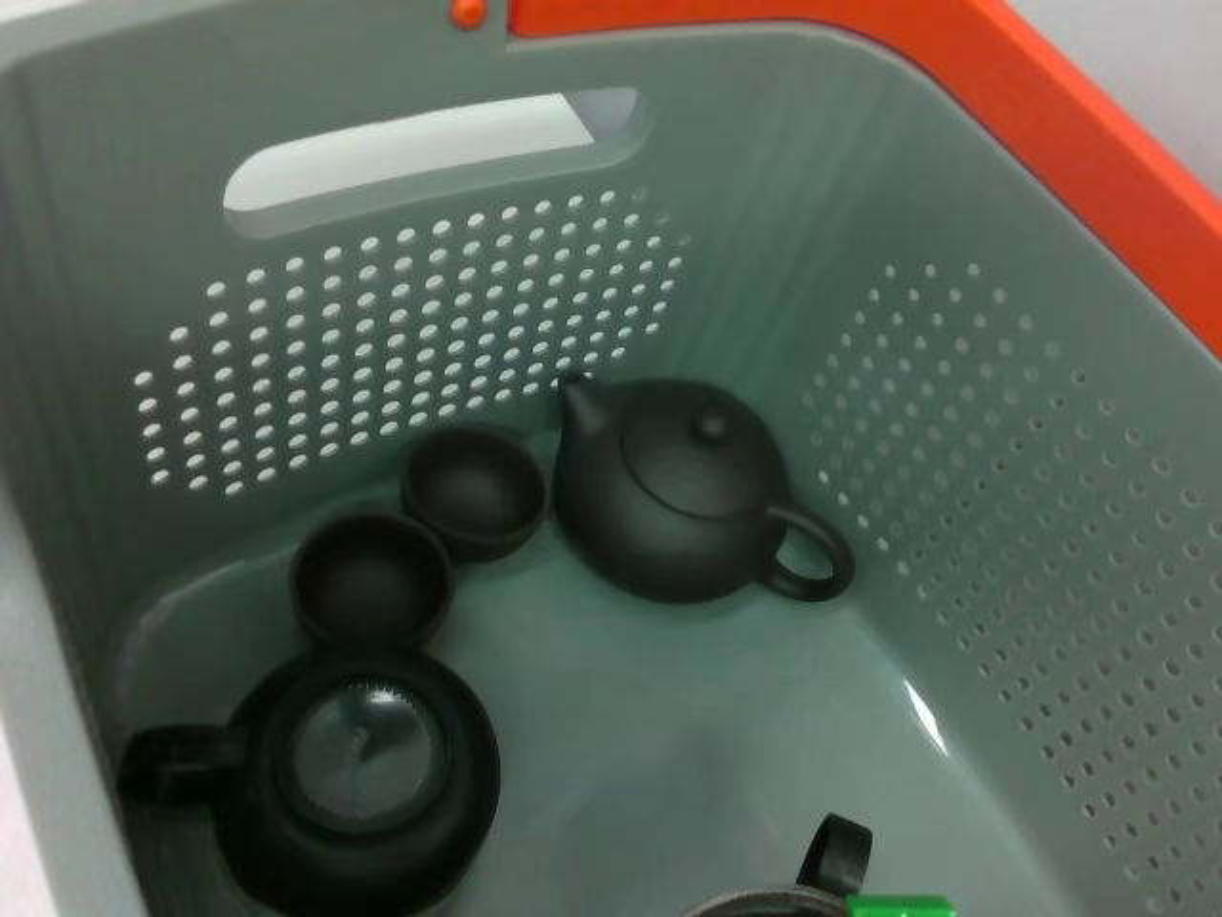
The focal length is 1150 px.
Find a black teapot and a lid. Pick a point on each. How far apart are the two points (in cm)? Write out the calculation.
Black teapot: pixel (673, 482), depth ≈ 37.2 cm
Lid: pixel (701, 453), depth ≈ 37.7 cm
Offset across the image ≈ 1.3 cm
Depth offset = 37.7 - 37.2 = 0.5 cm
Straight-line distance = √(offset across the image² + depth offset²) = √(1.3² + 0.5²) = 1.4 cm
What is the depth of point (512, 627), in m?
0.378
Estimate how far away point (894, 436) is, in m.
0.371
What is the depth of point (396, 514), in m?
0.365
